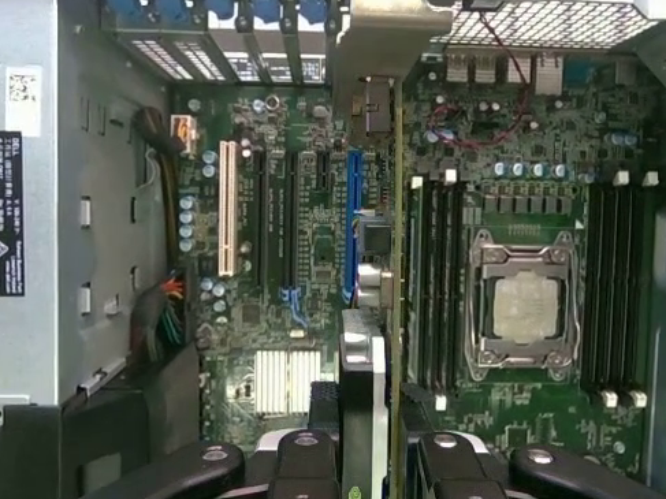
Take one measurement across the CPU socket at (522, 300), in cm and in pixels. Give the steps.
Actual size ≈ 8.1 cm
Edge pixels: (522, 246), (522, 367)
Size in pixels = 367 − 246 = 121 px
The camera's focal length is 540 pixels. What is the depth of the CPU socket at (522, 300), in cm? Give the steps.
Depth = focal length × actual size / size in pixels = 540 × 8.1 / 121 = 36.1 cm
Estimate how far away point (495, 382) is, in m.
0.367
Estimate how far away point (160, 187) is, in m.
0.343
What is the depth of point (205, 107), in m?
0.351
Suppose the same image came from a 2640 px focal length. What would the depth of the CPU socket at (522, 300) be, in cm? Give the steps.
Depth = focal length × actual size / size in pixels = 2640 × 8.1 / 121 = 176.7 cm
